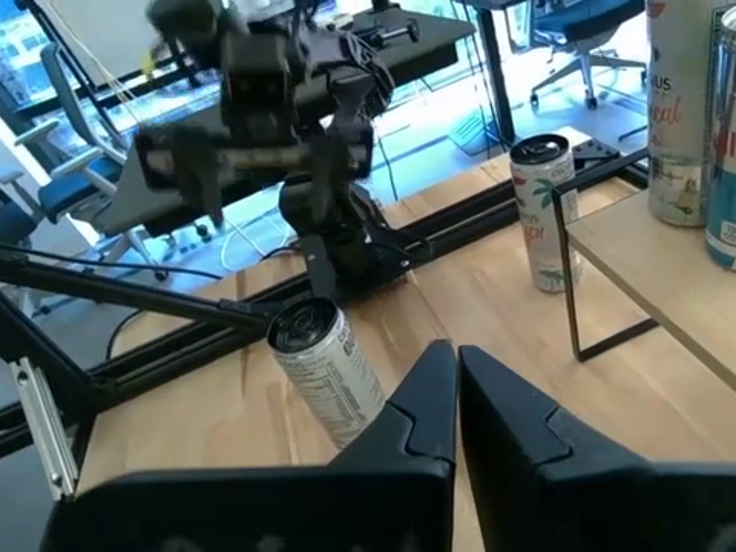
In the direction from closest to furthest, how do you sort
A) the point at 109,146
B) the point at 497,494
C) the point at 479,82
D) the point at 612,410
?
the point at 497,494 → the point at 612,410 → the point at 109,146 → the point at 479,82

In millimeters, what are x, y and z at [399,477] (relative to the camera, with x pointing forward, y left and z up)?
(36, -2, -15)

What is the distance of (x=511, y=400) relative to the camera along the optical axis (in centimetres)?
7.4

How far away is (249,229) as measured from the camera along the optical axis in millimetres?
2875

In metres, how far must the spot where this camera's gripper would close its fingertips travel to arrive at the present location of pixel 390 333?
0.45

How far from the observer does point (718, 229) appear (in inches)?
10.37

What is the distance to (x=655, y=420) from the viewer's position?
1.206ft

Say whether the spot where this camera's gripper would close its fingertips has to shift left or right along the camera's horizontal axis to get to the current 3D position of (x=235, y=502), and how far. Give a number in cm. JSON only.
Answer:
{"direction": "left", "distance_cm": 3.1}

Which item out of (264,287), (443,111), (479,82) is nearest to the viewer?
(264,287)

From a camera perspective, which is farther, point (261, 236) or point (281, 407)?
point (261, 236)

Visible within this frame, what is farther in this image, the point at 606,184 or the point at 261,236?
the point at 261,236

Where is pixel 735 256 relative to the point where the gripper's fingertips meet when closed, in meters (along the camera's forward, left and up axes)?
(0.154, -0.187, 0.029)

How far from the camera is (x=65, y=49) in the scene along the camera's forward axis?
2700mm

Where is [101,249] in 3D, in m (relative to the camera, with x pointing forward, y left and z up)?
(3.136, 1.580, 0.161)

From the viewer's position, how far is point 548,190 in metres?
0.43

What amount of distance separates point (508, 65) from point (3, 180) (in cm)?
294.2

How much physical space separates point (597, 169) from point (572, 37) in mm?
2330

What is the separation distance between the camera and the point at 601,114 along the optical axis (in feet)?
8.27

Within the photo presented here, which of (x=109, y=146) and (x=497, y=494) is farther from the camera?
(x=109, y=146)

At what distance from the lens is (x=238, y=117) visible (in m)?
0.41

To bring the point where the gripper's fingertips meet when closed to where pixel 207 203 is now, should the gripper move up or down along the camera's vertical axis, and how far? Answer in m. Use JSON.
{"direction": "up", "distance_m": 0.070}

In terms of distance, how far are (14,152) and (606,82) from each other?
338.2cm

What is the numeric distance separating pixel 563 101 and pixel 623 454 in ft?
10.27

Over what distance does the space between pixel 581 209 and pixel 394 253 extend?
24.4cm

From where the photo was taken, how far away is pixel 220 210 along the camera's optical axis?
0.37 m

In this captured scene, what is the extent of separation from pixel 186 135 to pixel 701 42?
1.112ft

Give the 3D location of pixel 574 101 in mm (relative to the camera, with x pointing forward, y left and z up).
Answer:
(2747, -1189, 1005)
